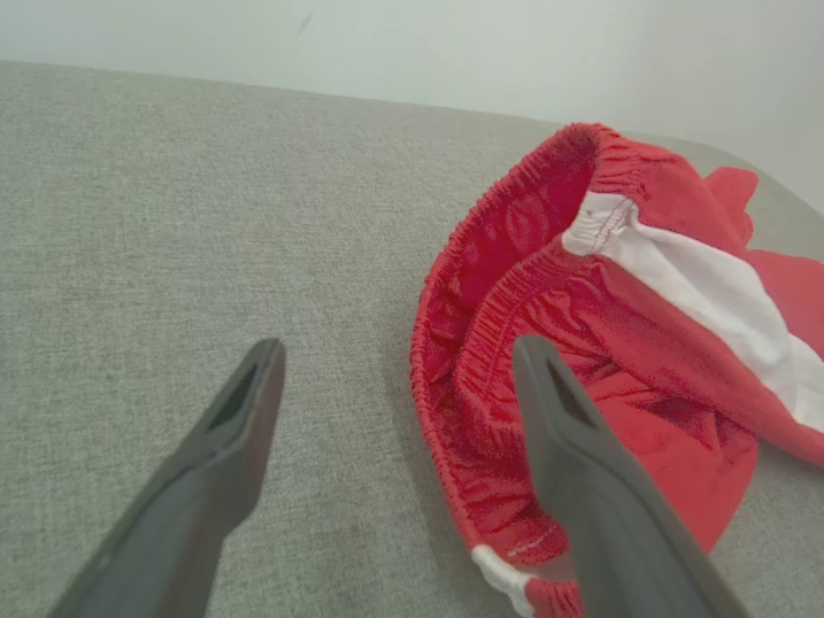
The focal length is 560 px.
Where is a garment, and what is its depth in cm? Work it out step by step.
Position in the image: (721, 345)
Edge pixels: (569, 126), (728, 521)
Apparent size = √((728 − 569)² + (521 − 126)²) = 426 px
Actual size ≈ 14.5 cm
Depth = focal length × actual size ÷ apparent size = 560 × 14.5 ÷ 426 = 19.1 cm
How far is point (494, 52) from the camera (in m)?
0.592
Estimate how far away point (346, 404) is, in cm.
19.2
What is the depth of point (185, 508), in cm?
7.1
